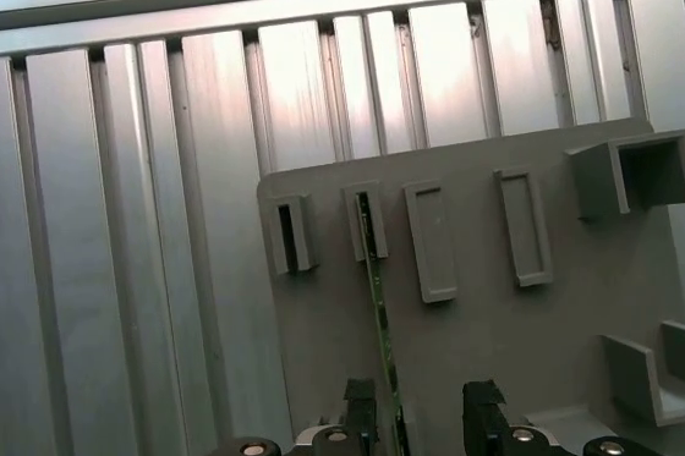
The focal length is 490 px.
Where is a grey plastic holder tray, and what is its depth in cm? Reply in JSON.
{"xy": [507, 287], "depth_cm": 24.4}
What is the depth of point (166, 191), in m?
0.248
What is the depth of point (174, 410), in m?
0.243
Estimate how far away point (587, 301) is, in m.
0.245
